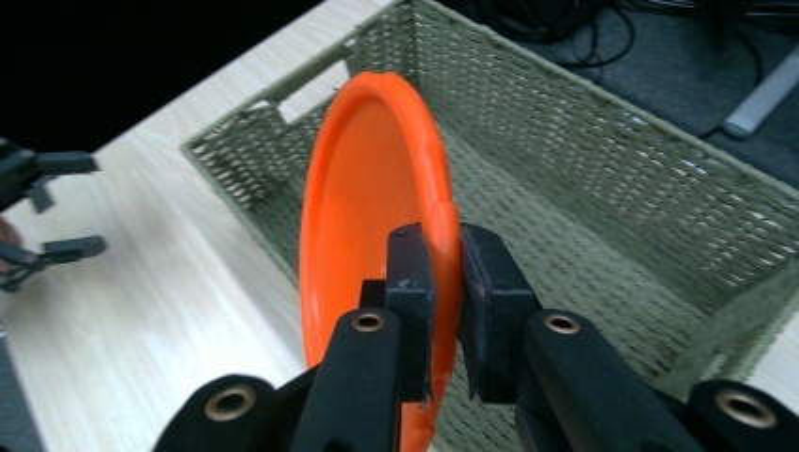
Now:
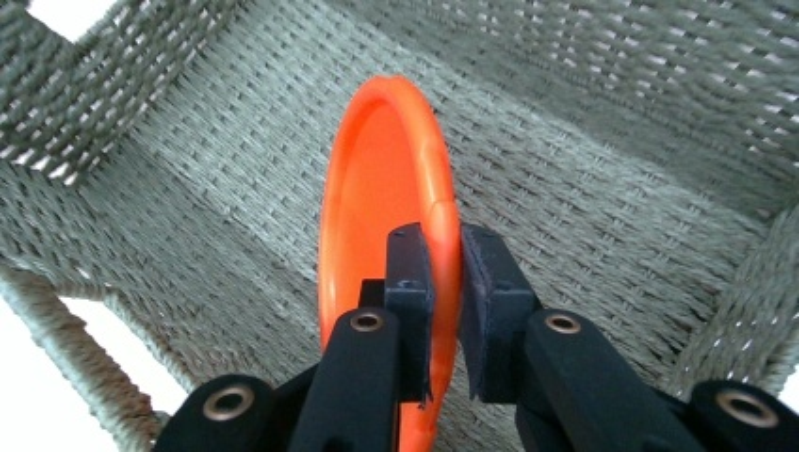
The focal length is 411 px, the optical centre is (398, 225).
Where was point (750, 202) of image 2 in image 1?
[702, 301]
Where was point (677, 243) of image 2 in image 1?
[654, 319]
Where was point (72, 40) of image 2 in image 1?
[288, 122]
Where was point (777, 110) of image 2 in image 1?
[717, 247]
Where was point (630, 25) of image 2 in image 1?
[635, 182]
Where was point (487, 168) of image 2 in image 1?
[535, 250]
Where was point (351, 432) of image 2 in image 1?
on the gripper
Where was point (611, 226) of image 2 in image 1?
[614, 302]
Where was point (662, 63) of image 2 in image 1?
[653, 207]
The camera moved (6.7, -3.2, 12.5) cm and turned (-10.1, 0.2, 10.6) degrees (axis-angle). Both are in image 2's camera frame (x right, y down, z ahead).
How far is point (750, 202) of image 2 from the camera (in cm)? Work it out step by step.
In image 1: (702, 301)
Lens distortion: small
Without the rotation = (702, 301) rotated by (10.1, -0.2, -10.6) degrees = (700, 172)
Parallax in x = 700 - 750 = -50 px
Pixels from centre = 700 - 398 = 302 px
Depth = (focal length · move right - pixels from centre · move ahead) / parallax = (411 · 6.7 - 302 · 12.5) / (-50) = (2753.7 - 3775) / (-50) = -1021.3 / (-50) = 20.4 cm
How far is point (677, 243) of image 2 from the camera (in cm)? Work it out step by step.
In image 1: (654, 319)
Lens distortion: small
Without the rotation = (654, 319) rotated by (10.1, -0.2, -10.6) degrees = (654, 198)
Parallax in y = 198 - 243 = -45 px
Pixels from centre = 198 - 225 = -27 px
Depth = (focal length · move down - pixels from centre · move ahead) / parallax = (411 · (-3.2) - (-27) · 12.5) / (-45) = (-1315.2 - (-337.5)) / (-45) = -977.7 / (-45) = 21.7 cm
